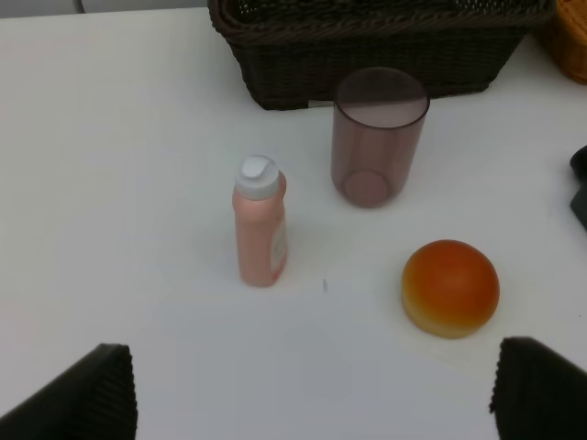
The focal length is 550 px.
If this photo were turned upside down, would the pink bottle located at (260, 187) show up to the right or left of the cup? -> right
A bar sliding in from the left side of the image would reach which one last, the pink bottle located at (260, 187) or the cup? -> the cup
